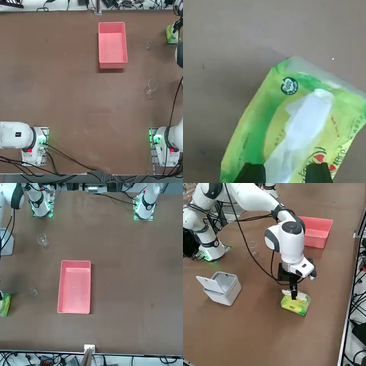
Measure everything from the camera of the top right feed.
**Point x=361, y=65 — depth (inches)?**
9.1

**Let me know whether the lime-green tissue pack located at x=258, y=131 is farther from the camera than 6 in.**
yes

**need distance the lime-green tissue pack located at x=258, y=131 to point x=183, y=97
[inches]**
4.0

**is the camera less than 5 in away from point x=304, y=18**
no

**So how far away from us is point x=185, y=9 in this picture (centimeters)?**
23.5

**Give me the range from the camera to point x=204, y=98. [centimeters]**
24.3

